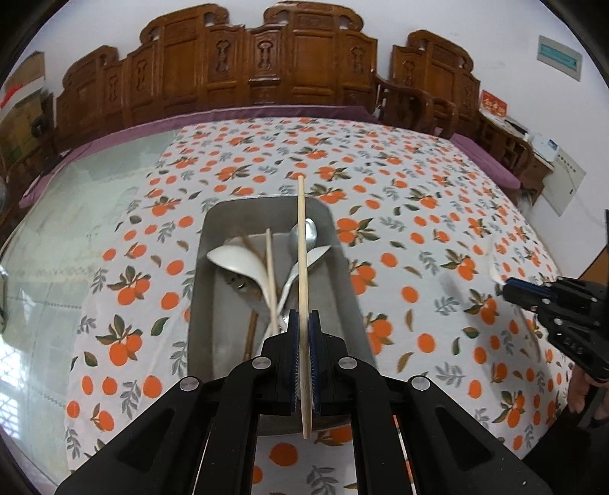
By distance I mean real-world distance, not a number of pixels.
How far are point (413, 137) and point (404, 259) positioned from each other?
1.685ft

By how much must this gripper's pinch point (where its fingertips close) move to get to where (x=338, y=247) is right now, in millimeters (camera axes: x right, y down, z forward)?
(31, -45, 73)

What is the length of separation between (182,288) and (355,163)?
35.7cm

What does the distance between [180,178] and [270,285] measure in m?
0.285

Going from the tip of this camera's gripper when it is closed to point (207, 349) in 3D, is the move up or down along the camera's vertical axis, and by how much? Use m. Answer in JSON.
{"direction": "down", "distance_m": 0.039}

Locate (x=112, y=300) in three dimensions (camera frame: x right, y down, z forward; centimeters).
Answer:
(-21.9, 4.7, 19.7)

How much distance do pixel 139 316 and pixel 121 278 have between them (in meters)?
0.065

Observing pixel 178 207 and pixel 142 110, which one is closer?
pixel 178 207

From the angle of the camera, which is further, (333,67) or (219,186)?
(333,67)

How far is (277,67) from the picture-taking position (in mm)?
892

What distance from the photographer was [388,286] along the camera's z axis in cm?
24.1

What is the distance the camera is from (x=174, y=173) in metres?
0.357

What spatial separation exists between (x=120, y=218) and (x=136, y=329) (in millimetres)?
199

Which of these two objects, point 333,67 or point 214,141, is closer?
point 214,141

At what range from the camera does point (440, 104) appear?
669 millimetres

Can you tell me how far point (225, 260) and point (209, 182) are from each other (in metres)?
0.209

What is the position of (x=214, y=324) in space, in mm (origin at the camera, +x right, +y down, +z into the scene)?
(-82, 60, 197)

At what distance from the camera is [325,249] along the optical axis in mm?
216

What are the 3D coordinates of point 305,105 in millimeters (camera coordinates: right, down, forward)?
(6, -772, 997)

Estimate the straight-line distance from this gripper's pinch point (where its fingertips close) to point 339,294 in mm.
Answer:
87

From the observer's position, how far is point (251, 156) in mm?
397

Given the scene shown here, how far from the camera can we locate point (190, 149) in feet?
1.371

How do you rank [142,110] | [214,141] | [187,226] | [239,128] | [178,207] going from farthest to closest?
[142,110] → [239,128] → [214,141] → [178,207] → [187,226]

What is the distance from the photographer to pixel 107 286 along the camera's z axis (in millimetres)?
207

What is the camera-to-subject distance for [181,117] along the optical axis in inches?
35.23

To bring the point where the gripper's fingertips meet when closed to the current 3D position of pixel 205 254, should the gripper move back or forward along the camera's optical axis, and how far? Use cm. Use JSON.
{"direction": "forward", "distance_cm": 7.0}

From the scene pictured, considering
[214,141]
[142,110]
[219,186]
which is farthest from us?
[142,110]
